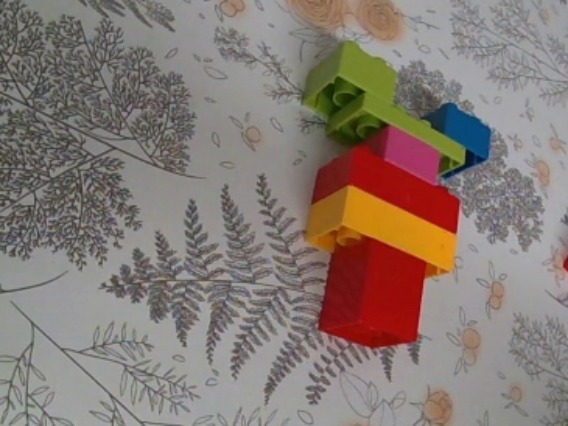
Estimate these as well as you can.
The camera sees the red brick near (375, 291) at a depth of 10 in.
